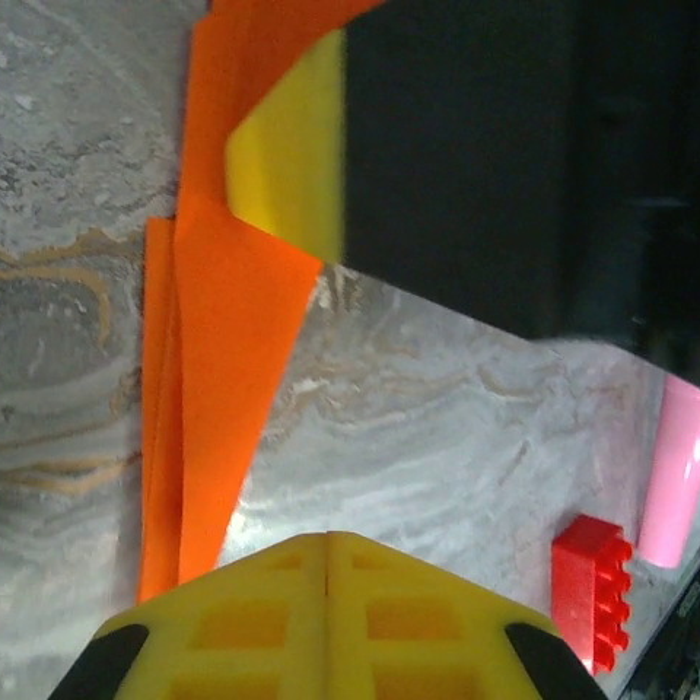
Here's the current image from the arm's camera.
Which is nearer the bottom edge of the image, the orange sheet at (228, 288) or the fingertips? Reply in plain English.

The fingertips are nearer the bottom of the image than the orange sheet at (228, 288).

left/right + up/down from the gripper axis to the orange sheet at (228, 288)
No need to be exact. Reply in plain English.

The in-plane displacement from the gripper axis to the orange sheet at (228, 288) amounts to 2 centimetres to the left and 3 centimetres up.

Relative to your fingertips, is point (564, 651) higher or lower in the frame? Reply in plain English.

In the frame, point (564, 651) appears lower than the fingertips.

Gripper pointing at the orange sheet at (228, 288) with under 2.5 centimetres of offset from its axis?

no

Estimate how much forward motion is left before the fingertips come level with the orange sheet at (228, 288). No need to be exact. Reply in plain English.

In the gripper's forward direction, the gap from the tips to the orange sheet at (228, 288) measures 5 centimetres.

